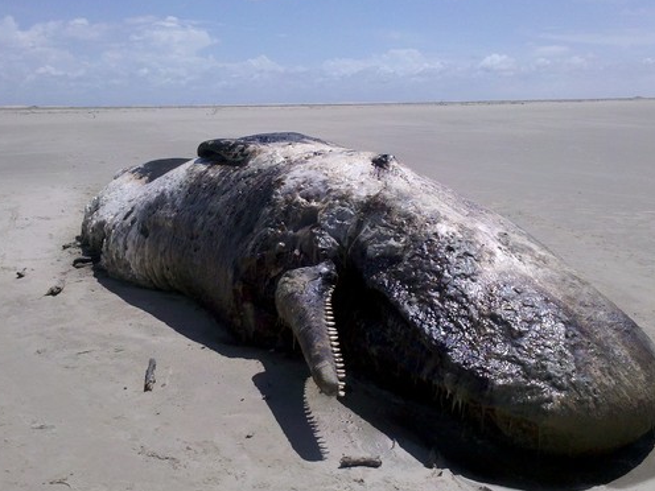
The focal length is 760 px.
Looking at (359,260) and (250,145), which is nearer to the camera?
(359,260)

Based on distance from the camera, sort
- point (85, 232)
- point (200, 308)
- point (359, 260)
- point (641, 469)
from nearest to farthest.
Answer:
point (641, 469), point (359, 260), point (200, 308), point (85, 232)

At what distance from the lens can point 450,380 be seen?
3978 millimetres

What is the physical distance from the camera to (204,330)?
18.1ft

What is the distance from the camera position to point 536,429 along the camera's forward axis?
146 inches

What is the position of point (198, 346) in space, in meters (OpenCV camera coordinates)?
(-0.88, 0.69, 5.20)

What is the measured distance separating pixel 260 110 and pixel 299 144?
4144cm

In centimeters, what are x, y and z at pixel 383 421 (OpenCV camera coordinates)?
(31, 97, 415)

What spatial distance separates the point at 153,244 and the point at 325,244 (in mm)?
2223

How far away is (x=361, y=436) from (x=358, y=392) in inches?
18.7

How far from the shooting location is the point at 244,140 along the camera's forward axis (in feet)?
21.0

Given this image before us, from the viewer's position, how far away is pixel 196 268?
6.00 metres

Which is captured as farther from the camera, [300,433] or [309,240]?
[309,240]

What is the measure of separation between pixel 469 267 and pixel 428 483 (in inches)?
53.0

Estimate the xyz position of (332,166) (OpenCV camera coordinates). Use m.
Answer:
(0.03, -0.57, 5.51)

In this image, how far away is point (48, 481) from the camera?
3.42 metres

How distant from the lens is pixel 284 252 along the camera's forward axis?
513 centimetres

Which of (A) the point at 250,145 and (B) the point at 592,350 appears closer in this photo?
(B) the point at 592,350

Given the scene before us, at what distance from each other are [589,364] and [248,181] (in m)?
3.05

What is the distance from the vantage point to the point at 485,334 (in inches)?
158

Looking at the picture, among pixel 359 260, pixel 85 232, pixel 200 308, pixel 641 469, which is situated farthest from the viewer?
pixel 85 232

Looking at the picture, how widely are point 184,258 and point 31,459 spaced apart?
273 centimetres

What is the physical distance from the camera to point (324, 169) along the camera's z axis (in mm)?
5494
